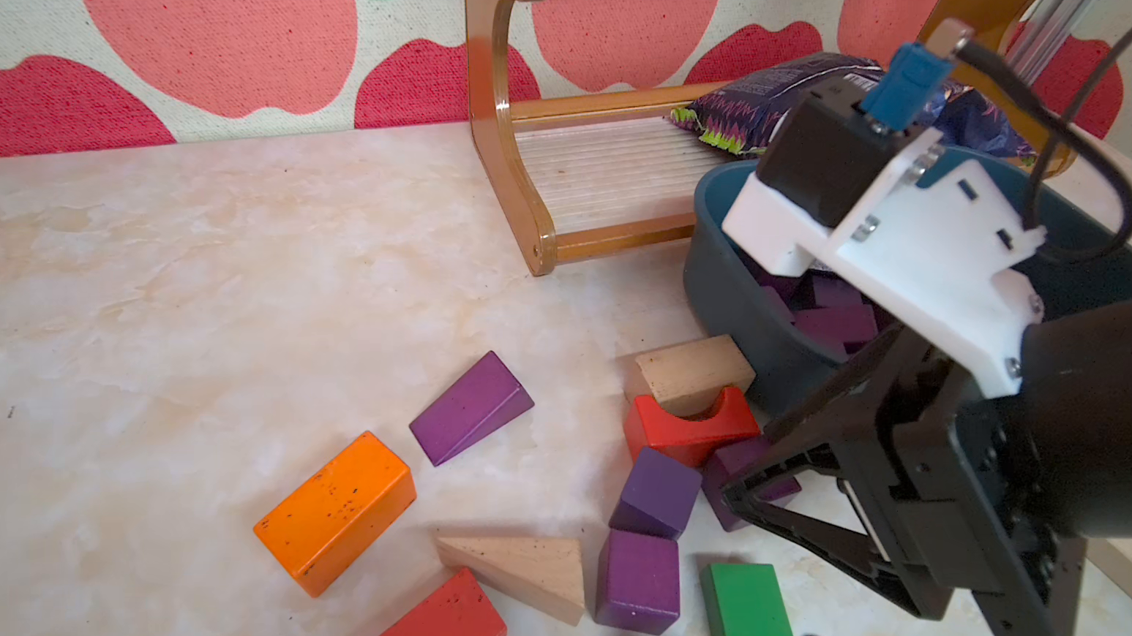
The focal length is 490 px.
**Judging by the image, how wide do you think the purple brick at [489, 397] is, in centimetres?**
Approx. 3.1 centimetres.

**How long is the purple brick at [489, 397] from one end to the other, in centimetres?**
Approx. 5.8 centimetres.

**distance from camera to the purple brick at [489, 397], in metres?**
Approx. 0.254 metres.

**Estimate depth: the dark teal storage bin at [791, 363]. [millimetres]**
Approx. 239 millimetres.

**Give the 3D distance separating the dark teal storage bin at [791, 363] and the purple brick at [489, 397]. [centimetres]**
Approx. 15.0 centimetres.

